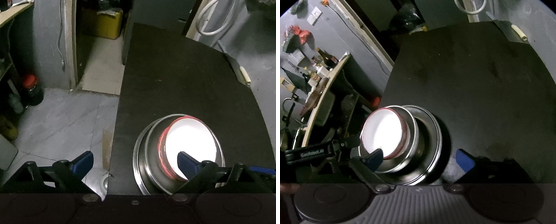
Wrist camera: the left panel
please estimate depth for the red-rimmed bowl at pixel (191,143)
The red-rimmed bowl at pixel (191,143) appears at a camera distance of 166 millimeters.
How far do you reckon the red-rimmed bowl at pixel (191,143) is from the spot at pixel (31,62)?
The estimated distance from the spot at pixel (31,62) to the red-rimmed bowl at pixel (191,143) is 1137 millimeters.
Say the depth of the spot at pixel (180,19).
The camera sees the spot at pixel (180,19) at a depth of 995 millimeters.
Is the spot at pixel (69,93) more distant from the camera than 500 millimeters?
yep
hey which is further back, the spot at pixel (227,71) or the spot at pixel (131,134)
Of the spot at pixel (227,71) and the spot at pixel (131,134), the one farther from the camera is the spot at pixel (227,71).
What distance separates the spot at pixel (141,51) from the camera?
Seen from the camera, the spot at pixel (141,51) lies at a depth of 339 millimeters.
Need depth of the spot at pixel (70,34) from the camera.
Measured from the camera, the spot at pixel (70,34) is 737 millimeters away.
What is the depth value of the spot at pixel (31,62)?
The distance from the camera to the spot at pixel (31,62) is 844 millimeters.
